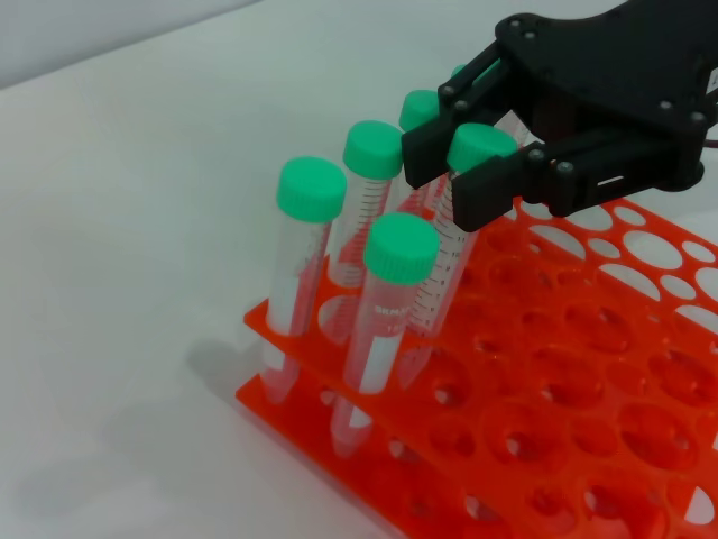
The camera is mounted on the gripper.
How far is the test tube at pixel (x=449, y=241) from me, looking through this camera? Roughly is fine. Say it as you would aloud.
twenty-three centimetres
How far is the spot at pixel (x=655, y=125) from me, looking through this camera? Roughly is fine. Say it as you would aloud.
nineteen centimetres
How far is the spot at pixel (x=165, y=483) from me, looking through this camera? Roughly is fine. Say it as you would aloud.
twenty-four centimetres
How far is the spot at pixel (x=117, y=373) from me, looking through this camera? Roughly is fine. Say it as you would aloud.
twenty-seven centimetres
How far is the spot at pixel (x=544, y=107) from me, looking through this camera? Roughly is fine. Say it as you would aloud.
twenty-one centimetres
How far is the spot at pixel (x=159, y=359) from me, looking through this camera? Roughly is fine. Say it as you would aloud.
twenty-eight centimetres
